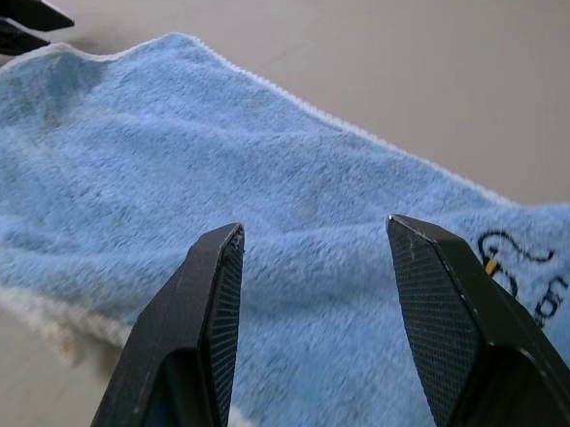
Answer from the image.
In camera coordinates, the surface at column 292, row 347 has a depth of 15.4 cm.
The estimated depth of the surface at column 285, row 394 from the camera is 14.6 cm.
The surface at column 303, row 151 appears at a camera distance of 22.6 cm.
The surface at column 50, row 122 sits 24.7 cm from the camera.
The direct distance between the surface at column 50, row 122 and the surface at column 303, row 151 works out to 16.8 cm.
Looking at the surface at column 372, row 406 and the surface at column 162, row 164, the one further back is the surface at column 162, row 164.
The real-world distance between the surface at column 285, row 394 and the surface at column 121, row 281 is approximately 7.7 cm.
